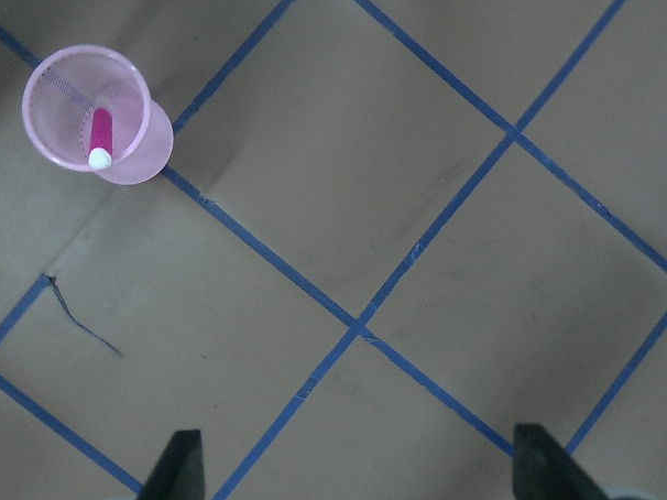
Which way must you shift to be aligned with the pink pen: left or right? left
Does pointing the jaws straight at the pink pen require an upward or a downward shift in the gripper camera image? up
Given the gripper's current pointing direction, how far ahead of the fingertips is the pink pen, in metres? 0.226
